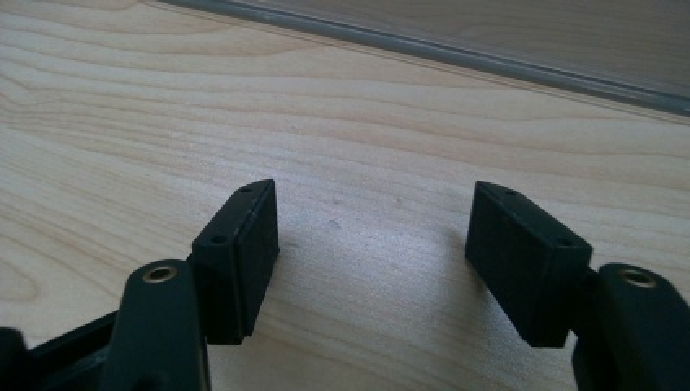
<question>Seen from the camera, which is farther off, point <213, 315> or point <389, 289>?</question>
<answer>point <389, 289></answer>
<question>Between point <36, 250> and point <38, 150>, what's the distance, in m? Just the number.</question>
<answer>0.040</answer>
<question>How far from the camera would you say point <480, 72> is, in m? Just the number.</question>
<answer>0.149</answer>
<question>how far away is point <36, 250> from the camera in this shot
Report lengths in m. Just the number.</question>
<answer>0.110</answer>
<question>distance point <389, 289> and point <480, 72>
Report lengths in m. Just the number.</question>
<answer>0.101</answer>
